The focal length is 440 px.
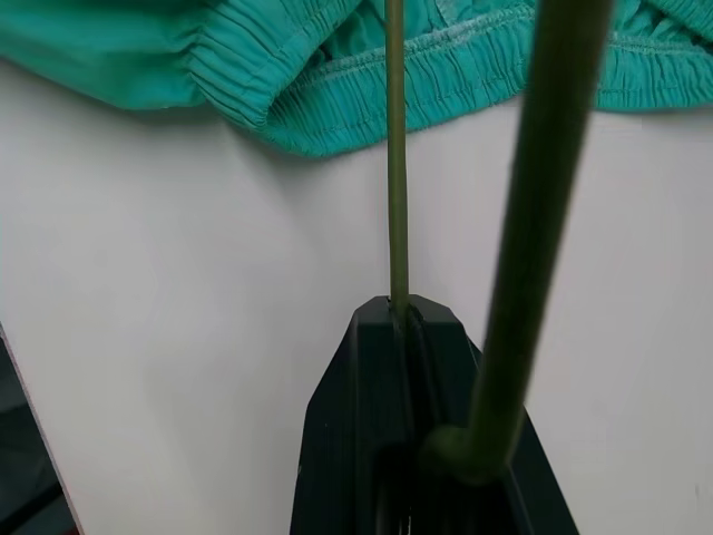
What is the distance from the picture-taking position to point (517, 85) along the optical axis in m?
0.163

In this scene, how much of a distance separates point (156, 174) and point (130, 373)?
2.44 inches

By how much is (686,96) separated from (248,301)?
19.3cm

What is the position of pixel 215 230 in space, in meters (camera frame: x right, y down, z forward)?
(-0.043, -0.012, 0.139)

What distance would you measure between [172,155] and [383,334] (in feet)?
0.326

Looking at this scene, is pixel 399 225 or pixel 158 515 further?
pixel 158 515

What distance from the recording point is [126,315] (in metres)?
0.134

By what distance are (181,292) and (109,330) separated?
2.4cm

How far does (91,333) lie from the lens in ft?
0.433

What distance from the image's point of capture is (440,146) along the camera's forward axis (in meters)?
0.159

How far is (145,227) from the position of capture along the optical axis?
0.135m

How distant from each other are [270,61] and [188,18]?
0.023 m

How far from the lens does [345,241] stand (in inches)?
5.85

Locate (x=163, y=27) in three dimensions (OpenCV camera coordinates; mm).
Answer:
(-49, -63, 114)

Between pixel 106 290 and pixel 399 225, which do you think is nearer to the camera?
pixel 399 225

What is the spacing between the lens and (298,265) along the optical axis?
145 mm

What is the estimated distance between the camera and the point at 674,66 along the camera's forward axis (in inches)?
6.89

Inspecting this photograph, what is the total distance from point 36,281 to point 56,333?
0.017m

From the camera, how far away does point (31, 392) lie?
0.128 metres

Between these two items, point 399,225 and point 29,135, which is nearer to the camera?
point 399,225

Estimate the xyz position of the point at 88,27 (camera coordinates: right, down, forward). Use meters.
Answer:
(-0.065, -0.060, 0.108)
